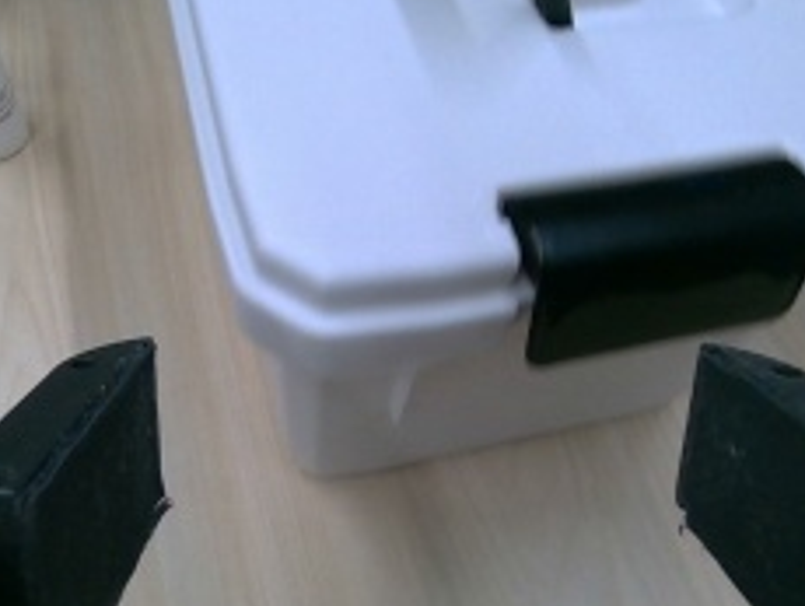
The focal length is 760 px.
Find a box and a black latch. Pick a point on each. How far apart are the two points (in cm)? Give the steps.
Box: pixel (523, 197), depth ≈ 15.7 cm
Black latch: pixel (663, 257), depth ≈ 15.7 cm
Difference in the image plane ≈ 3.1 cm
Depth difference = 15.7 − 15.7 = 0.0 cm
Total distance = √(difference in the image plane² + depth difference²) = √(3.1² + 0.0²) = 3.1 cm
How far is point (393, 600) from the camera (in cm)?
25.7
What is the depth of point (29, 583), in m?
0.066
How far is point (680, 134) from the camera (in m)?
0.170
